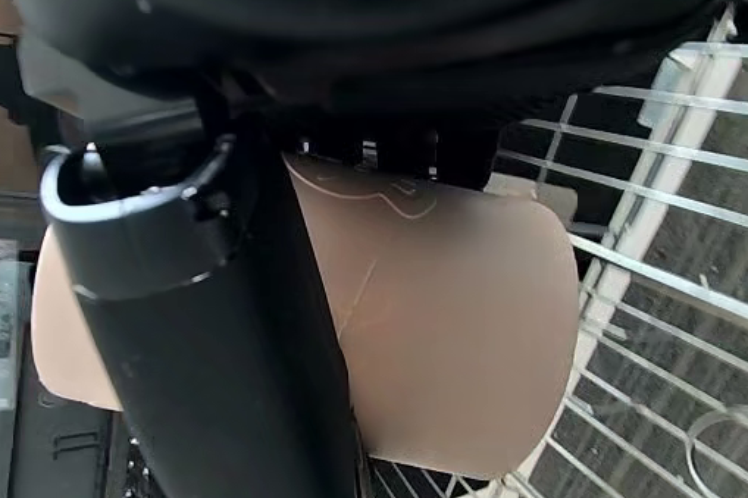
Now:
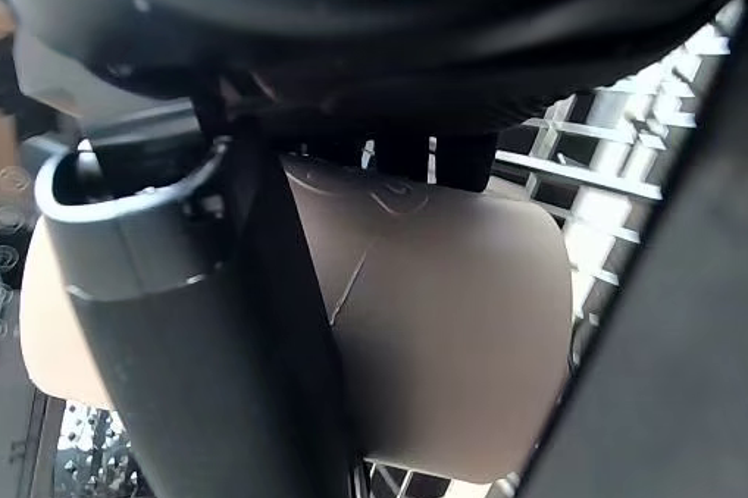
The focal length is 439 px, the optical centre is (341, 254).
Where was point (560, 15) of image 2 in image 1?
on the gripper
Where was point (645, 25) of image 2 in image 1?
on the gripper
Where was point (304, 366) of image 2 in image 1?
on the gripper
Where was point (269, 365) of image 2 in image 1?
on the gripper
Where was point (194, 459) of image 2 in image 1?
on the gripper
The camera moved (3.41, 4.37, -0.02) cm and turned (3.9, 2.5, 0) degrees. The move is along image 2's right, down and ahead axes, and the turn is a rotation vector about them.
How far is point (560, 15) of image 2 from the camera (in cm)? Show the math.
Match in image 1: it moves with the camera, so can't triangulate
Estimated depth: about 4.7 cm
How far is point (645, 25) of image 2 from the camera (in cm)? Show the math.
Match in image 1: it moves with the camera, so can't triangulate
Estimated depth: about 4.9 cm
